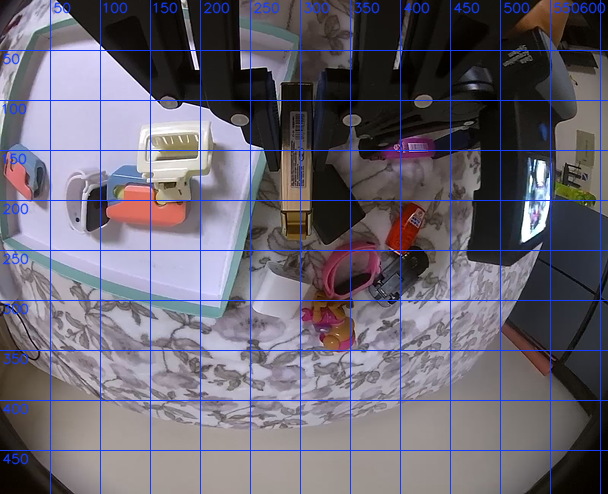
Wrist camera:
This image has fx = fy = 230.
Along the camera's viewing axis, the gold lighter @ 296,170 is 11.0cm out.
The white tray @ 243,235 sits 17.0cm from the camera.
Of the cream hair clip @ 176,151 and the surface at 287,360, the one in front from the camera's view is the cream hair clip @ 176,151.
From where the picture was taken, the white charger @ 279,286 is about 19.3cm away.
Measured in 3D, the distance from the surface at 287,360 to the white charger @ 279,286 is 13.5cm.
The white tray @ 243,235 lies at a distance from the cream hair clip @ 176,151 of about 7.8cm.
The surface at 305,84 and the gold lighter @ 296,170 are 4.3cm apart.
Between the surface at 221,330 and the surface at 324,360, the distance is 14.8cm.
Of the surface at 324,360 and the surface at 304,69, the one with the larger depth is the surface at 324,360.
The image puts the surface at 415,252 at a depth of 23.5cm.
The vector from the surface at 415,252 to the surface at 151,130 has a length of 26.8cm.
